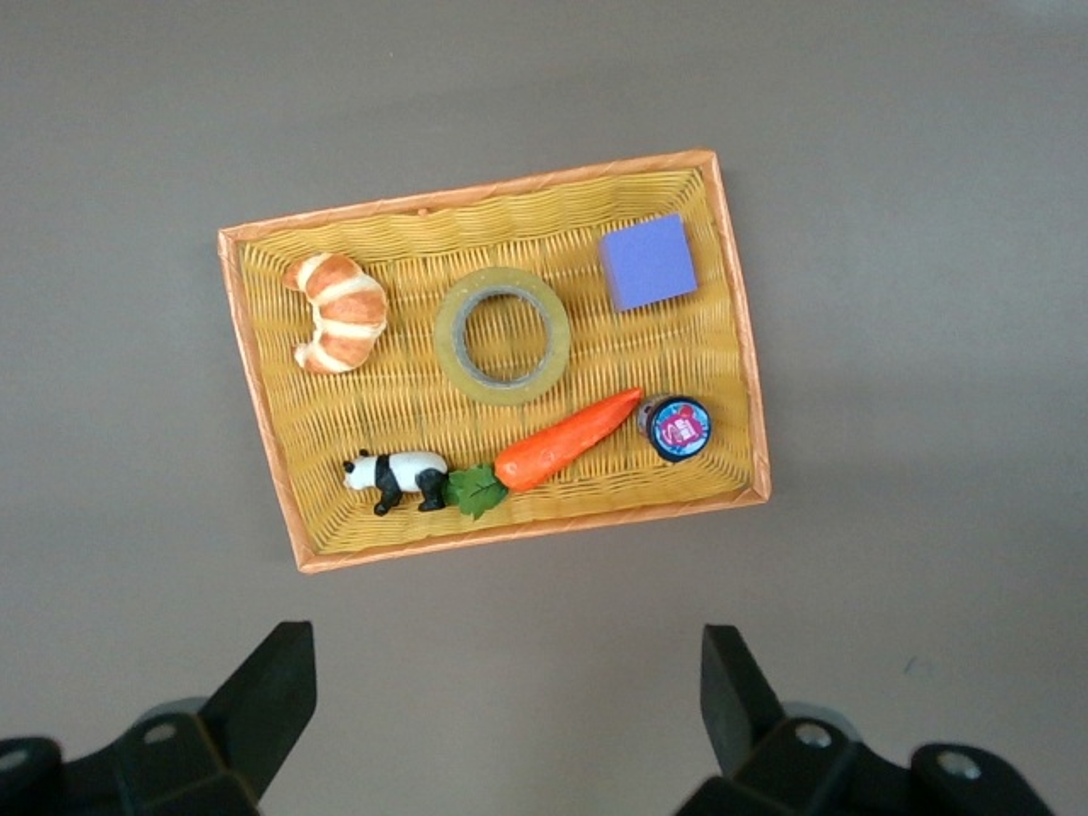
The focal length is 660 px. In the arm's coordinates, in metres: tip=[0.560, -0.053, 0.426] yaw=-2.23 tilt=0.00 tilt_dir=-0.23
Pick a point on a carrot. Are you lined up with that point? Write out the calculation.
Carrot: pixel (541, 454)
Going straight down, the gripper lands at: (538, 450)
Offset right in the image ~ 0.002 m
Offset up in the image ~ -0.004 m
Image right, in the arm's axes = (cos(yaw), sin(yaw)) = (cos(-2.23), sin(-2.23)) = (-0.612, -0.790)
Image up, in the arm's axes = (-sin(yaw), cos(yaw)) = (0.790, -0.612)
Move = offset right * image right + offset up * image up = 0.002 * (-0.612, -0.790) + (-0.004) * (0.790, -0.612) = (-0.004, 0.001) m
Target = tip + move = (0.560, -0.053) + (-0.004, 0.001) = (0.556, -0.052) m
Distance to move = sqrt((-0.004)**2 + 0.001**2) = 0.004 m
Lined up (within 0.02 m)? 0.004 < 0.02, so yes
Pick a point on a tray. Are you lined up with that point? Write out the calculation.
Tray: pixel (541, 225)
Going straight down, the gripper lands at: (538, 450)
Offset right in the image ~ 0.005 m
Offset up in the image ~ 0.188 m
Image right, in the arm's axes = (cos(yaw), sin(yaw)) = (cos(-2.23), sin(-2.23)) = (-0.612, -0.790)
Image up, in the arm's axes = (-sin(yaw), cos(yaw)) = (0.790, -0.612)
Move = offset right * image right + offset up * image up = 0.005 * (-0.612, -0.790) + 0.188 * (0.790, -0.612) = (0.145, -0.119) m
Target = tip + move = (0.560, -0.053) + (0.145, -0.119) = (0.705, -0.172) m
Distance to move = sqrt(0.145**2 + (-0.119)**2) = 0.188 m
Lined up (within 0.02 m)? 0.188 >= 0.02, so no
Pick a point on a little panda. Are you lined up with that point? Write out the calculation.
Little panda: pixel (417, 471)
Going straight down, the gripper lands at: (538, 450)
Offset right in the image ~ -0.103 m
Offset up in the image ~ -0.017 m
Image right, in the arm's axes = (cos(yaw), sin(yaw)) = (cos(-2.23), sin(-2.23)) = (-0.612, -0.790)
Image up, in the arm's axes = (-sin(yaw), cos(yaw)) = (0.790, -0.612)
Move = offset right * image right + offset up * image up = -0.103 * (-0.612, -0.790) + (-0.017) * (0.790, -0.612) = (0.050, 0.092) m
Target = tip + move = (0.560, -0.053) + (0.050, 0.092) = (0.610, 0.039) m
Distance to move = sqrt(0.050**2 + 0.092**2) = 0.105 m
Lined up (within 0.02 m)? 0.105 >= 0.02, so no
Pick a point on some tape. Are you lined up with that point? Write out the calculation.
Tape: pixel (493, 281)
Going straight down, the gripper lands at: (538, 450)
Offset right in the image ~ -0.033 m
Offset up in the image ~ 0.139 m
Image right, in the arm's axes = (cos(yaw), sin(yaw)) = (cos(-2.23), sin(-2.23)) = (-0.612, -0.790)
Image up, in the arm's axes = (-sin(yaw), cos(yaw)) = (0.790, -0.612)
Move = offset right * image right + offset up * image up = -0.033 * (-0.612, -0.790) + 0.139 * (0.790, -0.612) = (0.130, -0.059) m
Target = tip + move = (0.560, -0.053) + (0.130, -0.059) = (0.690, -0.112) m
Distance to move = sqrt(0.130**2 + (-0.059)**2) = 0.143 m
Lined up (within 0.02 m)? 0.143 >= 0.02, so no
